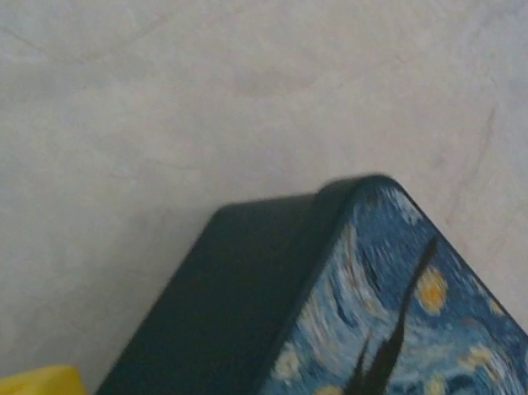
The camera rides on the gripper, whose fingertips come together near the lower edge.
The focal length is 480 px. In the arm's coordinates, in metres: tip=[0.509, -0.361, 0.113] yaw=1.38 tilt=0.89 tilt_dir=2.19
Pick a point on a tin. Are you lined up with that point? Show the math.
Tin: at (321, 366)
Going straight down, the gripper lands at: (269, 380)
Gap right in the picture ≈ 0.013 m
Gap up in the picture ≈ 0.001 m
Picture right, in the arm's axes = (cos(yaw), sin(yaw)) = (cos(1.38), sin(1.38)) = (0.190, 0.982)
Picture up, in the arm's axes = (-sin(yaw), cos(yaw)) = (-0.982, 0.190)
Move = gap right × picture right + gap up × picture up = 0.013 × (0.190, 0.982) + 0.001 × (-0.982, 0.190) = (0.001, 0.013) m
Goal = tip + move = (0.509, -0.361) + (0.001, 0.013) = (0.510, -0.348) m
Distance to move = √(0.001² + 0.013²) = 0.013 m
Lined up (within 0.02 m)? 0.013 < 0.02, so yes
